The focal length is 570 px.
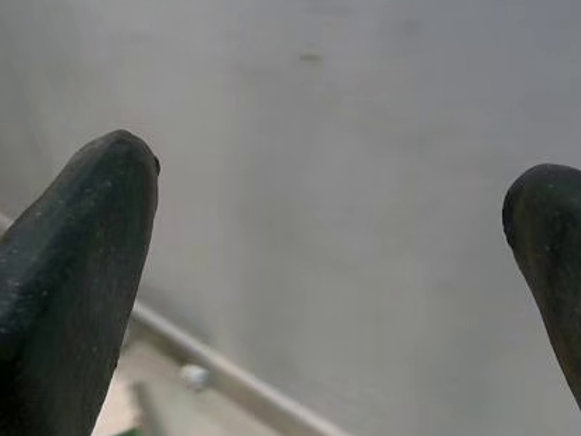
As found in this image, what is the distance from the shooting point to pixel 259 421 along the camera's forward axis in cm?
95.6

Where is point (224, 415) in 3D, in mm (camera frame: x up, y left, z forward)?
(-325, 108, 967)

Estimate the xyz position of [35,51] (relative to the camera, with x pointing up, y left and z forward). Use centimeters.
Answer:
(24.5, 37.5, 82.3)

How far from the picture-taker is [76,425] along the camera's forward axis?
0.073m

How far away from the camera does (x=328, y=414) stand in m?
0.863

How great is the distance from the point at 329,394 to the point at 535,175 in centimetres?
78.5

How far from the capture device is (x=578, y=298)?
7.9cm

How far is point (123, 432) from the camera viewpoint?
0.786 meters

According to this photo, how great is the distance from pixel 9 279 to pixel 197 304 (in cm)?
86.5

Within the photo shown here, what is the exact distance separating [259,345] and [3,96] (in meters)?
0.578

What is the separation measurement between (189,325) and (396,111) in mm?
583

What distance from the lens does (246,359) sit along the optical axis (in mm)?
913

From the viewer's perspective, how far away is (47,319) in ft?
0.203

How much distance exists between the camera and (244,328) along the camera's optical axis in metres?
0.871

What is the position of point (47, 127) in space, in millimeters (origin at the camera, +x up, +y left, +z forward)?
(143, 385, 895)

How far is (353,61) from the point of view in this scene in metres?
0.516
